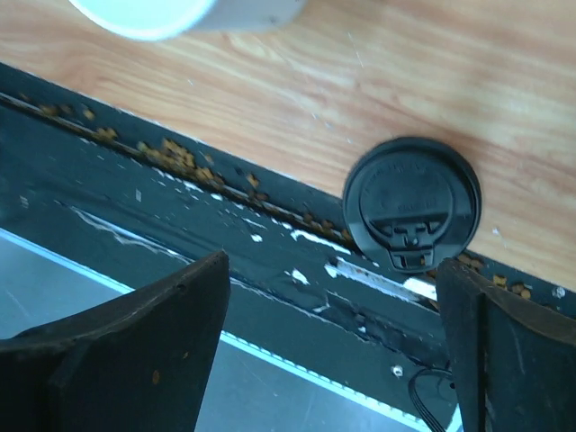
If a right-to-left scan line sweeps across the photo, does it pass the gripper after or before the black lid?
After.

Horizontally in the camera view, the space between the white cup and the black lid lies on which side of the white cup, left or right?
Right.

Comparing closeness to the camera, which of these claims is accurate: the white cup is nearer or the black lid is nearer?
The white cup is nearer.

With pixel columns counted from the left edge, is the centre column minus the white cup's column negative or positive?
Positive.

